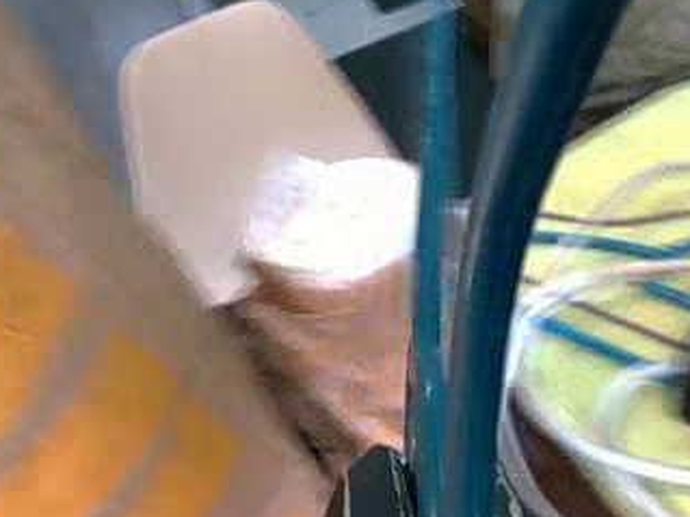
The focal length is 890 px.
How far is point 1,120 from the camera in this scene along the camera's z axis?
0.283 metres

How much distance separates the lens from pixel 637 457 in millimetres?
358

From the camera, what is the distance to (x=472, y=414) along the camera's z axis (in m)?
0.066

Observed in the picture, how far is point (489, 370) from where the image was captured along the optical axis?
0.065m

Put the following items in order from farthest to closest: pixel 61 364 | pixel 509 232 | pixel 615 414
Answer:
pixel 615 414 > pixel 61 364 > pixel 509 232

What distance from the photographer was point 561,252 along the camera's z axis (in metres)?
0.479

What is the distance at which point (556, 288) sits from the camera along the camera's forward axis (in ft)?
1.483

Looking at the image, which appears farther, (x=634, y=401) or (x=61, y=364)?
(x=634, y=401)

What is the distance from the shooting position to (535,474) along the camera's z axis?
1.283 ft

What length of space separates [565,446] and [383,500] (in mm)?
326

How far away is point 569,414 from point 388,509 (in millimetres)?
335

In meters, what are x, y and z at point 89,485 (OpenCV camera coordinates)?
(-0.078, 0.069, 0.264)

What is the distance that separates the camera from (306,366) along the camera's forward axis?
0.392 metres

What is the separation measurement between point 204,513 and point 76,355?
81 mm

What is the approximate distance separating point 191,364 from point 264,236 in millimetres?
113

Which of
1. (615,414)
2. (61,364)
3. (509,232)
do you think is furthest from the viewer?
(615,414)

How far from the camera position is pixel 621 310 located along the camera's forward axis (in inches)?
16.87

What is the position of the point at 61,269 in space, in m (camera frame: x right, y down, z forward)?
(-0.085, 0.003, 0.267)

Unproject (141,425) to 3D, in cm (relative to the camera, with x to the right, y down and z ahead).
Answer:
(-6.5, 5.4, 28.0)

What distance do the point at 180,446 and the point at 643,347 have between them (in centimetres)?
22.6

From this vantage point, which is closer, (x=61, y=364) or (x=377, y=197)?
(x=61, y=364)

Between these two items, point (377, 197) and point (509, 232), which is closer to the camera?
point (509, 232)

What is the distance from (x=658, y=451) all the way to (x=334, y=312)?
0.148 meters
